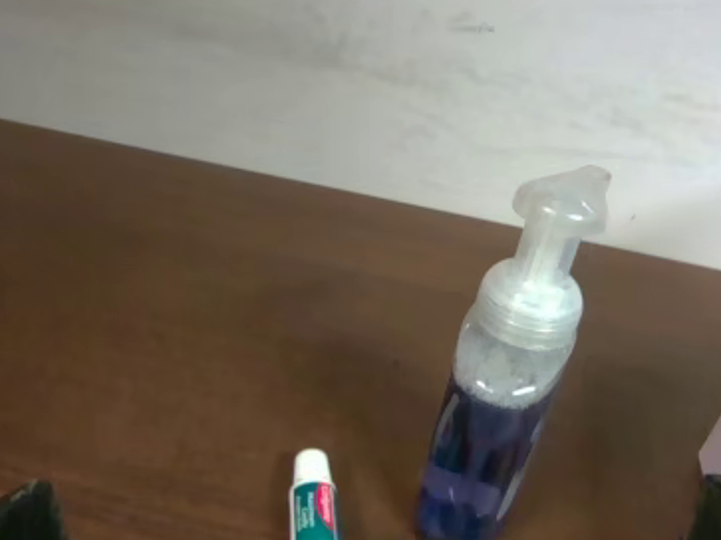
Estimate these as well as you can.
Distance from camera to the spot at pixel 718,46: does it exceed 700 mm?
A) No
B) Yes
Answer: A
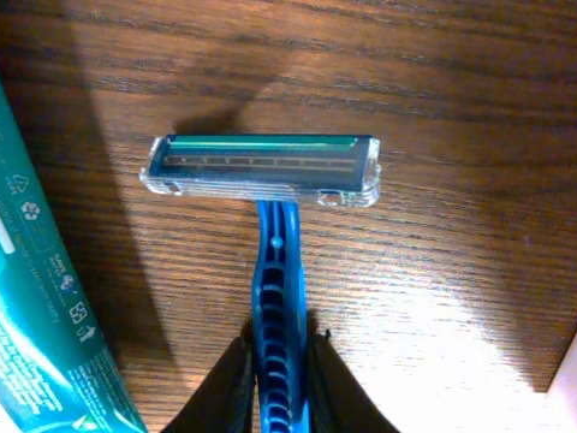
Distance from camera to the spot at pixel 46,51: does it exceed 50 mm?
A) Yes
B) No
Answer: A
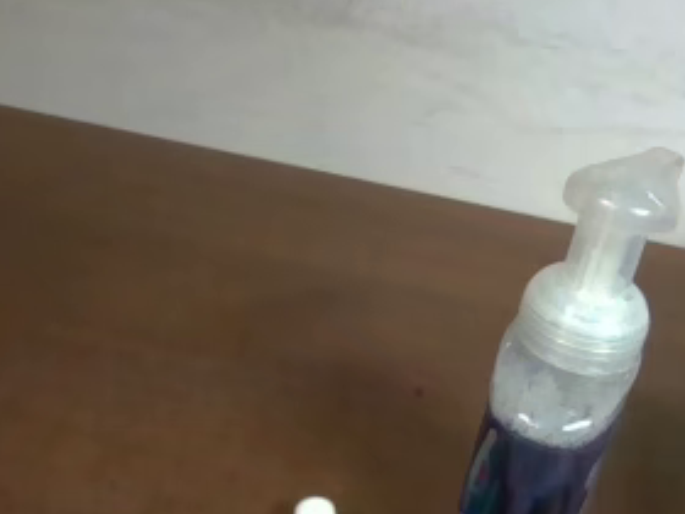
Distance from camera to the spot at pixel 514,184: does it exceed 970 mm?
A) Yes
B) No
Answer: B
